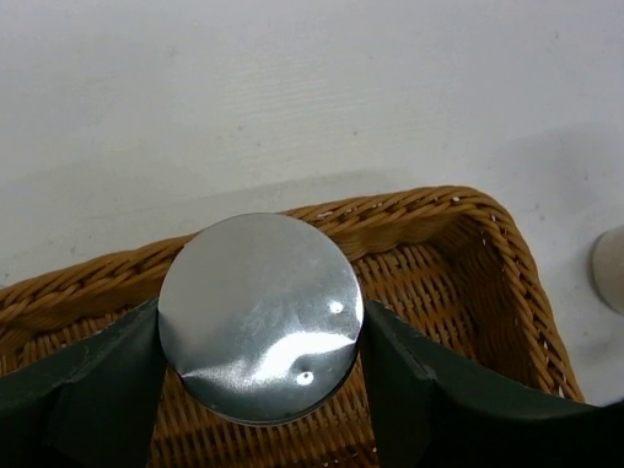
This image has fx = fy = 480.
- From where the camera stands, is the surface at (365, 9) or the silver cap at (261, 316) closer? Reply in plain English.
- In this photo, of the surface at (365, 9) and the silver cap at (261, 316), the one closer to the camera is the silver cap at (261, 316).
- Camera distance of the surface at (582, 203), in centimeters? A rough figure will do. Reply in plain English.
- The surface at (582, 203) appears at a camera distance of 34cm.
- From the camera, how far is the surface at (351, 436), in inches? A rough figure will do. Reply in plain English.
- The distance between the lens and the surface at (351, 436) is 10in.
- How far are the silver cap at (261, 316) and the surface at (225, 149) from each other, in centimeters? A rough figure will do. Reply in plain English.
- A straight line from the silver cap at (261, 316) to the surface at (225, 149) would be 20cm long.
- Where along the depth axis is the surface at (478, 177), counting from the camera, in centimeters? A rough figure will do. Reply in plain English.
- The camera is separated from the surface at (478, 177) by 33cm.
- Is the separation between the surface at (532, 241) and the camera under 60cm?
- yep
